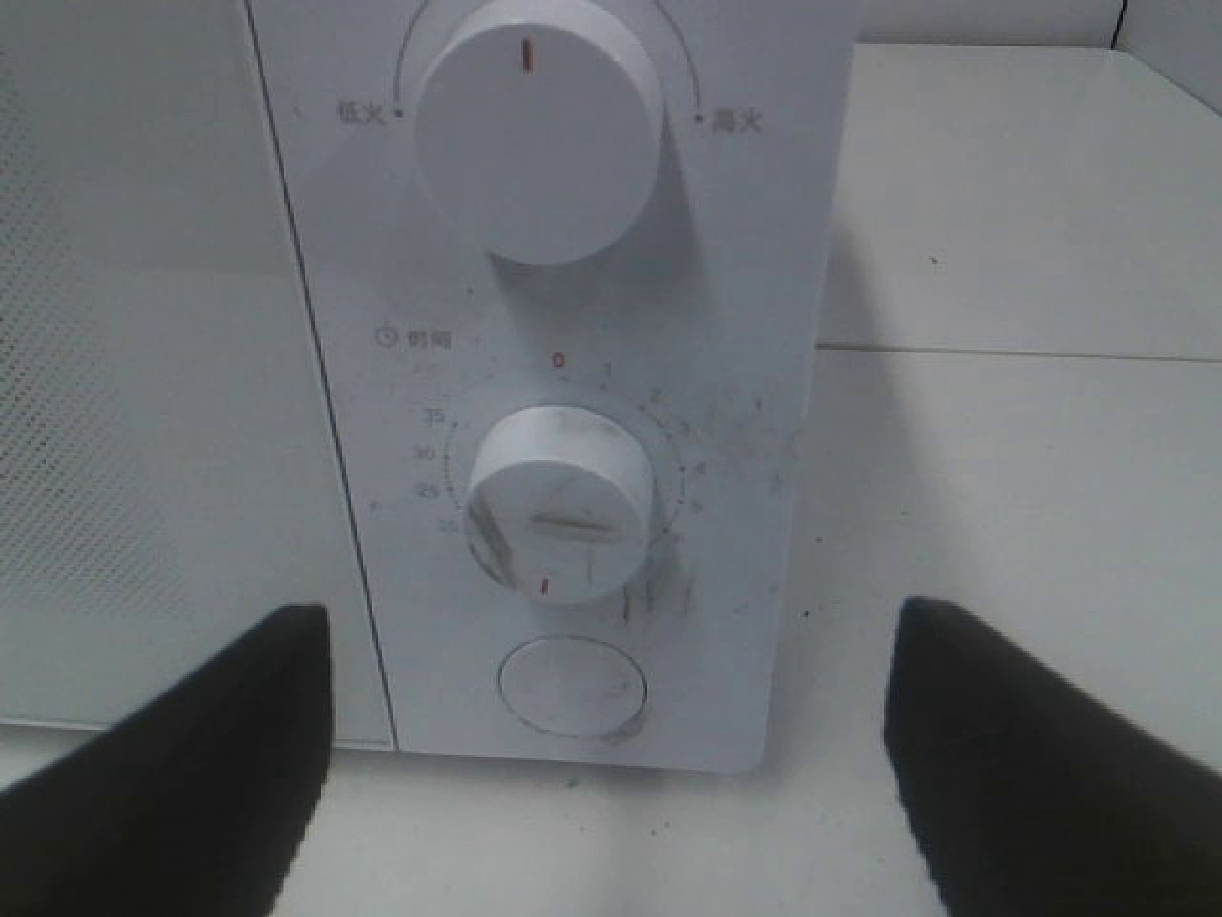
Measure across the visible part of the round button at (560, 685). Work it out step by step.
Physical size ≈ 3.5 cm
Opposite edges: (501, 673), (644, 702)
Apparent size = √((644 - 501)² + (702 - 673)²) = 146 px
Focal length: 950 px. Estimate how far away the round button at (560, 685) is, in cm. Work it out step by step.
Depth = focal length · physical size / apparent size = 950 · 3.5 / 146 = 22.8 cm
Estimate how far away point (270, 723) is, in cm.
9.9
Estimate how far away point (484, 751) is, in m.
0.244
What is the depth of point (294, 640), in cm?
10.4
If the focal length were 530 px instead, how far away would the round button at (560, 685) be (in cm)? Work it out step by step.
Depth = focal length · physical size / apparent size = 530 · 3.5 / 146 = 12.7 cm
